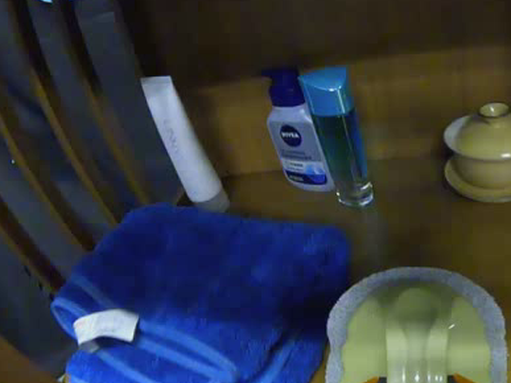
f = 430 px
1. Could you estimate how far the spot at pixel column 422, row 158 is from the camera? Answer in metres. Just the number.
0.403
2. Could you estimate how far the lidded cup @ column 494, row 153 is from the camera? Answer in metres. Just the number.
0.284
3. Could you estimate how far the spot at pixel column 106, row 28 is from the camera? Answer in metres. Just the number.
0.374
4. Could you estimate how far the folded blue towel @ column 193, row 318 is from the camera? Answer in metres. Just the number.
0.241
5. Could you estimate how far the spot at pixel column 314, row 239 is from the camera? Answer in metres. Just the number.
0.276
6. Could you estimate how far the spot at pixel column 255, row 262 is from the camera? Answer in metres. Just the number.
0.271
